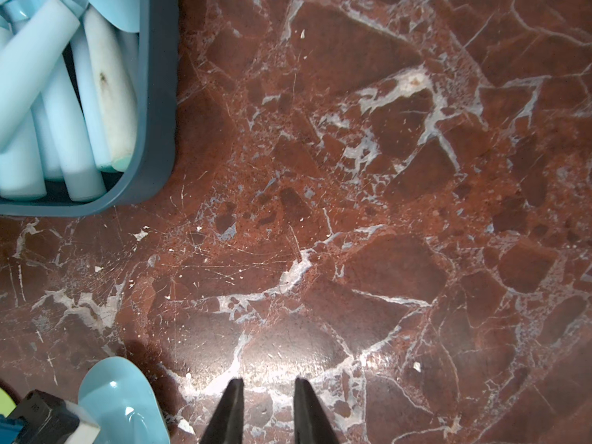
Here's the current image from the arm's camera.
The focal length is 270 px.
Relative to my fingertips, how far to the side is the blue shovel located at (116, 395)? Answer in a sentence.
Relative to the jaws, the side-to-side position of the blue shovel located at (116, 395) is 13.3 centimetres to the left.
Based on the wrist camera, what up or down move of the end effector aligns it with the blue shovel located at (116, 395)? Answer in a sentence.
The vertical component of the blue shovel located at (116, 395)'s offset from the gripper axis, in the wrist image, is 13.0 centimetres down.
Project the fingertip-to-blue shovel located at (116, 395) vector onto the approach axis: how long is it? Answer in a sentence.
Along the tool axis, the blue shovel located at (116, 395) sits beyond the tool tip by 8.7 centimetres.
